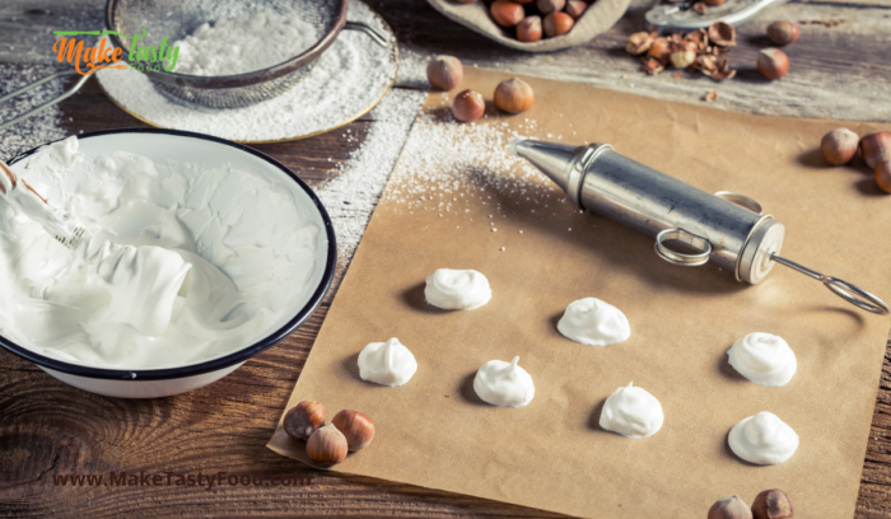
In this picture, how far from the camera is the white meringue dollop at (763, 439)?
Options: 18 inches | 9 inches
18 inches
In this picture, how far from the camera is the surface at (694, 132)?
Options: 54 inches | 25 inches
25 inches
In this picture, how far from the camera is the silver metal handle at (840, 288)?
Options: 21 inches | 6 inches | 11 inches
21 inches
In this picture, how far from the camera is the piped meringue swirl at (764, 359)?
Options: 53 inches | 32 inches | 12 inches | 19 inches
19 inches
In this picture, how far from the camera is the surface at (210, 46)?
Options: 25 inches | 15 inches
25 inches
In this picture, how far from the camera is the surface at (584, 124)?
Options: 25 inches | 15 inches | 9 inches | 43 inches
25 inches
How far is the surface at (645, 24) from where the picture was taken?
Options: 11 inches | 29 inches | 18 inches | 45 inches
29 inches
